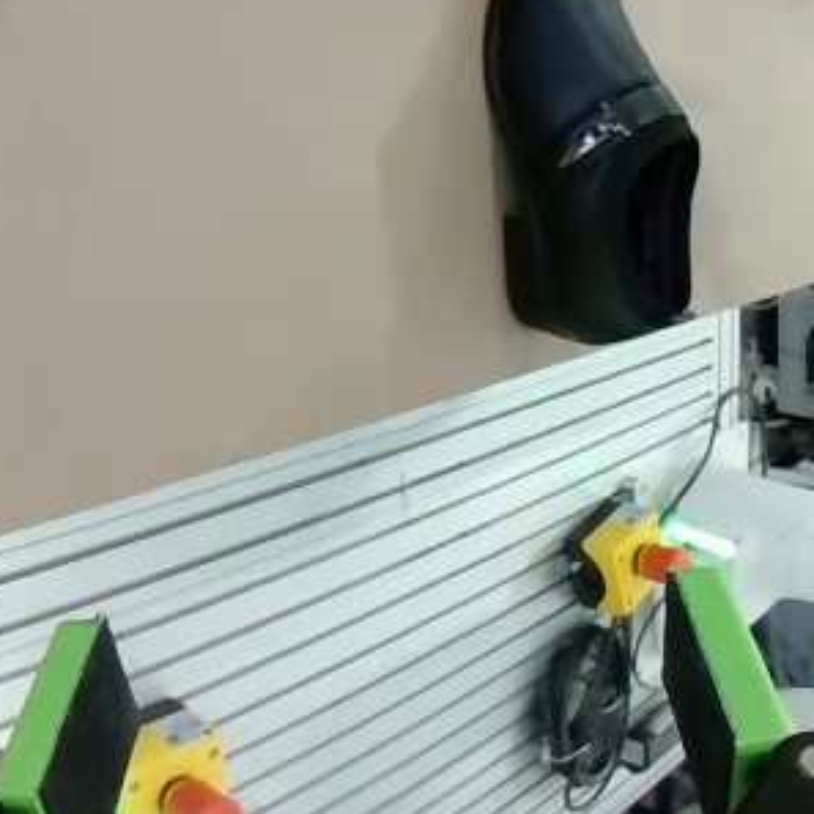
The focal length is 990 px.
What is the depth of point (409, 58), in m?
0.508
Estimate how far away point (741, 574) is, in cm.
92.8
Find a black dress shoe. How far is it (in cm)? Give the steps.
Location: (598, 141)
Opposite edges: (498, 120), (675, 101)
Span in the image = √((675 - 498)² + (120 - 101)²) = 178 px
True span ≈ 10.1 cm
Depth = focal length × true span / span in the image = 990 × 10.1 / 178 = 56.2 cm
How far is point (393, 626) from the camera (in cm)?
75.5
